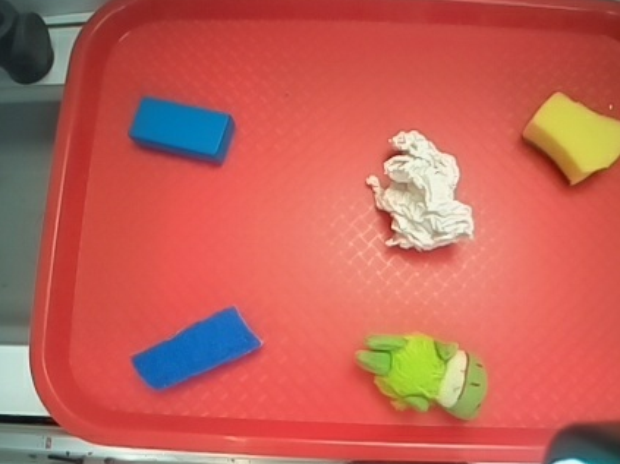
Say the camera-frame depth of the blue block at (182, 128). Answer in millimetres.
292 millimetres.
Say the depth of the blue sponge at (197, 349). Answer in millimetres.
274 millimetres.
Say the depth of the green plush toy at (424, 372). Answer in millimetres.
260 millimetres.
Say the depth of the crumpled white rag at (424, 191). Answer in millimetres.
277 millimetres.
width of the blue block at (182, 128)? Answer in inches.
1.2 inches.
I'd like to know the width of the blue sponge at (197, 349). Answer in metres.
0.028 metres.
